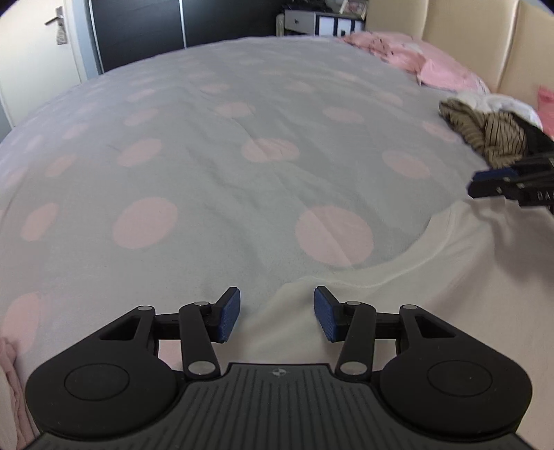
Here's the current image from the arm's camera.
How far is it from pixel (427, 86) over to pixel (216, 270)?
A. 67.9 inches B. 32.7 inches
B

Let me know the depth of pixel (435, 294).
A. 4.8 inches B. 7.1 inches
B

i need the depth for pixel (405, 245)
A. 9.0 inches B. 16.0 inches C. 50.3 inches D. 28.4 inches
A

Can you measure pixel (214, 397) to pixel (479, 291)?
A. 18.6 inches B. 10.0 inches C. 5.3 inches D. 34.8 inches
B

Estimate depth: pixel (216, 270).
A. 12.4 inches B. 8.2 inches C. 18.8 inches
B

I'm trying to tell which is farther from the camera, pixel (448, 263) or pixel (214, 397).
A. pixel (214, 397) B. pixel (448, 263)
B

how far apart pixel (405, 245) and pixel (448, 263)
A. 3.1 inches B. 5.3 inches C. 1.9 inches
C

